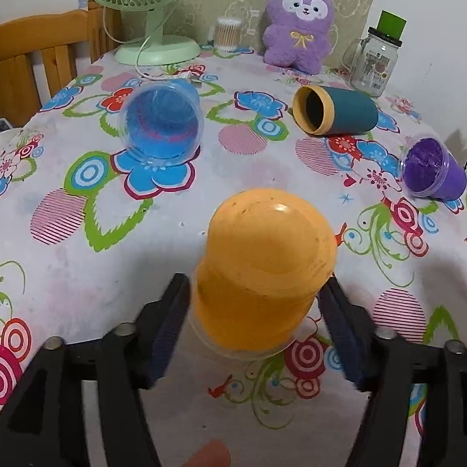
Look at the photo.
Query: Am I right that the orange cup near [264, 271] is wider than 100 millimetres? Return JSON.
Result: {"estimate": false}
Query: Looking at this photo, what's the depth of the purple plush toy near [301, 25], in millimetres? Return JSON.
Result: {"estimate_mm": 394}
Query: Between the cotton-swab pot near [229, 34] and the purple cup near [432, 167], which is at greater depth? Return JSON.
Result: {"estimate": "cotton-swab pot"}
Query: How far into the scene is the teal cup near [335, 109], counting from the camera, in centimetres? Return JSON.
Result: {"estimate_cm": 26.9}
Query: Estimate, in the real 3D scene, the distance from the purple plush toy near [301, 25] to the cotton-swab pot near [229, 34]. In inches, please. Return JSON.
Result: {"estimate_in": 5.8}
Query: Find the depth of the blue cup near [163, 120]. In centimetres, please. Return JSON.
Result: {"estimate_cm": 25.5}
